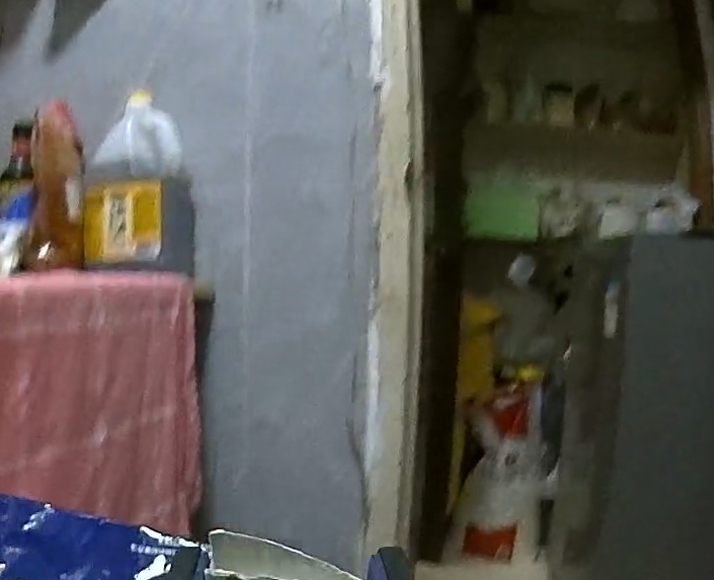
Estimate the distance from the camera to the point at (445,121). (Unit: metres) Answer: about 1.596 m
Estimate the distance from the camera to the point at (0,256). (Unit: metres) Answer: about 0.666 m
Estimate the distance from the camera to the point at (528,473). (Unit: metres) Answer: about 1.591 m
Estimate the distance from the camera to the point at (357,413). (Unit: metres) Answer: about 0.759 m
Estimate the distance from the camera to the point at (633,258). (Unit: metres) Answer: about 1.011 m
